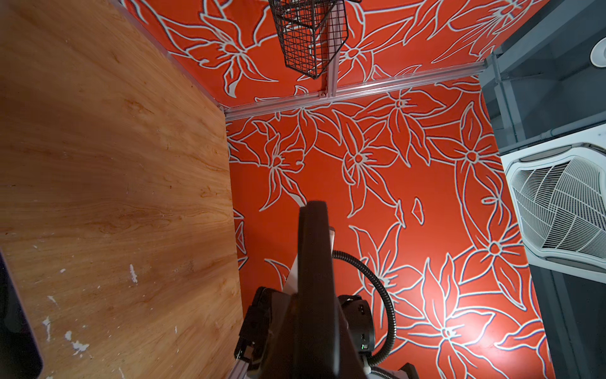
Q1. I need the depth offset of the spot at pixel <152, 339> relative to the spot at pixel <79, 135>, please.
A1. Depth-wise, the spot at pixel <152, 339> exceeds the spot at pixel <79, 135> by 6.3 cm.

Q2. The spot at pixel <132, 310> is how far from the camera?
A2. Seen from the camera, the spot at pixel <132, 310> lies at a depth of 31.0 cm.

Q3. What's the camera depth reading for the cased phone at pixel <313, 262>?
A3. Measured from the camera, the cased phone at pixel <313, 262> is 7.3 cm away.

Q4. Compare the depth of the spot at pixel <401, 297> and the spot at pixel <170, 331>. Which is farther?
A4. From the camera's viewpoint, the farther of the spot at pixel <401, 297> and the spot at pixel <170, 331> is the spot at pixel <401, 297>.

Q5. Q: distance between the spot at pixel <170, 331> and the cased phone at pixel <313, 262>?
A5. The cased phone at pixel <313, 262> lies at a distance from the spot at pixel <170, 331> of about 44.6 cm.

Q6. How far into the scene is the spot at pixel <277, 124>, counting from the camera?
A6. In camera coordinates, the spot at pixel <277, 124> has a depth of 81.1 cm.

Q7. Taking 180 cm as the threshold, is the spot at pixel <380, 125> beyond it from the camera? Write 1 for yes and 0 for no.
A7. 0

